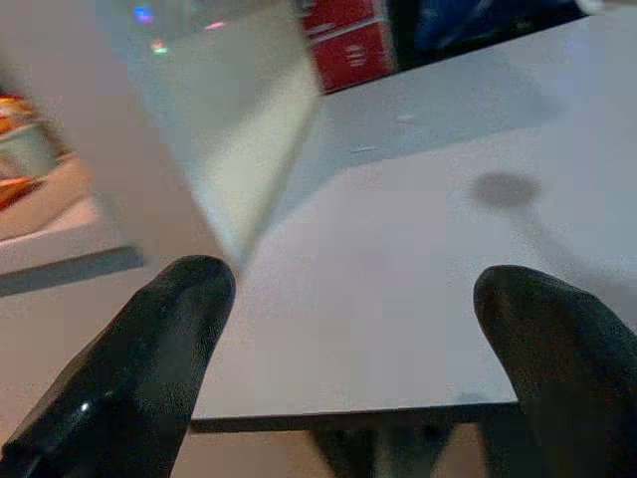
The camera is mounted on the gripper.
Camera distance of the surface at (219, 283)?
Around 9.2 centimeters.

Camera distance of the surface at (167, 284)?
Around 7.8 centimeters.

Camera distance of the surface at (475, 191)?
Around 35.1 centimeters.

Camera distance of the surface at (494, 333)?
Around 9.4 centimeters.

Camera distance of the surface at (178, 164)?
Around 33.3 centimeters.

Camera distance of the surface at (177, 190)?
Around 34.6 centimeters.

